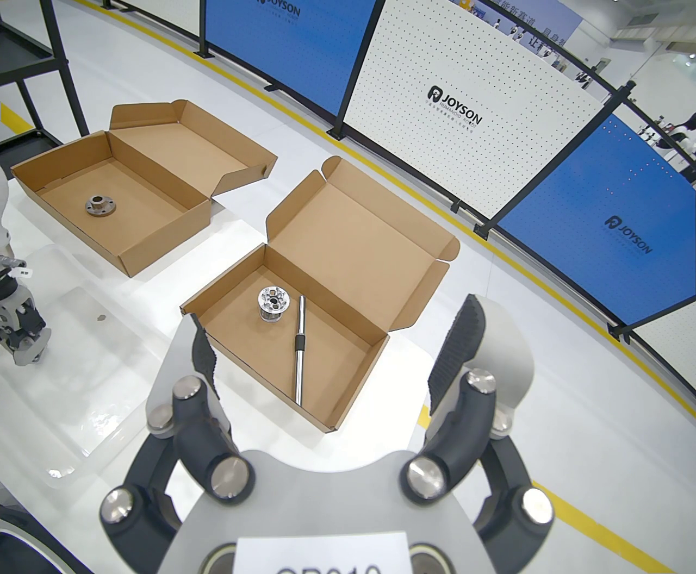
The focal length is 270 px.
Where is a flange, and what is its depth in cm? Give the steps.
Location: (99, 207)
Edge pixels: (85, 206), (116, 206)
Size in the image = 116 − 85 = 31 px
Physical size ≈ 5.6 cm
Depth = focal length × physical size ÷ size in the image = 270 × 5.6 ÷ 31 = 48.8 cm
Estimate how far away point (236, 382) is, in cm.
44.2
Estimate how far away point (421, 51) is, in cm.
130.2
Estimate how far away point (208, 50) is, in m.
1.681
